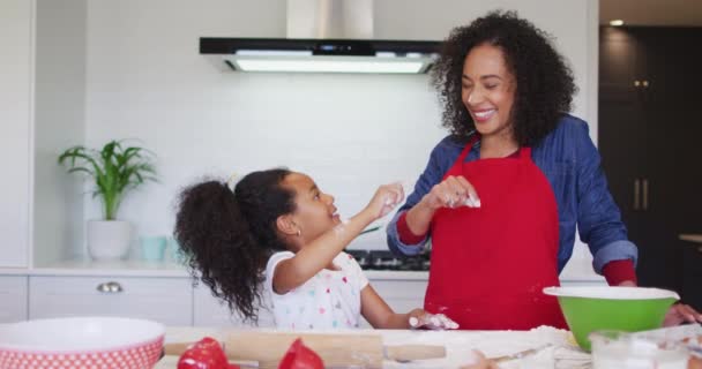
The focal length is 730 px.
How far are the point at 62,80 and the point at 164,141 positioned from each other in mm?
479

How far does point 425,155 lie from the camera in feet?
10.3

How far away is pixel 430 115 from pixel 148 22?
50.1 inches

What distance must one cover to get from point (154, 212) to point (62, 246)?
1.29 ft

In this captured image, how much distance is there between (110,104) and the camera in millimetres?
3146

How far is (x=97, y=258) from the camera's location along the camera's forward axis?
2947 mm

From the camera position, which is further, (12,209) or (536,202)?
(12,209)

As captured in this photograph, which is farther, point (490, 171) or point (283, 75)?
point (283, 75)

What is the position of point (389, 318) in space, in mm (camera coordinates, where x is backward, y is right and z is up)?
(-1687, 89, -310)

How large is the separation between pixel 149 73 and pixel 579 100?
1817mm

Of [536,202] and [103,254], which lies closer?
[536,202]

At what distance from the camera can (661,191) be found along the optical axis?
507 centimetres

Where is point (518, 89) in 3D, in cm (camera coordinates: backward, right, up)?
(-167, 38, 22)

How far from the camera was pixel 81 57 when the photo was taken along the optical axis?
121 inches

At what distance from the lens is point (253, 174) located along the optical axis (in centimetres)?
168

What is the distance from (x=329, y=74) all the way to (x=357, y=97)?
155 mm

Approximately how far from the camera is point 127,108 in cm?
315

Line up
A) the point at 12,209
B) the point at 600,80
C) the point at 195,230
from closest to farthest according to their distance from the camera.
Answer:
the point at 195,230, the point at 12,209, the point at 600,80

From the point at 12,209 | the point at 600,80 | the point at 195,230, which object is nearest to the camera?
the point at 195,230

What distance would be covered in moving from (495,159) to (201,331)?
0.76m

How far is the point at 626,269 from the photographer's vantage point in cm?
150

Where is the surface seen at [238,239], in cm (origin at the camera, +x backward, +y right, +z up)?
(-153, -24, -11)

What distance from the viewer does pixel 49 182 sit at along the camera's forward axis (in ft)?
9.29
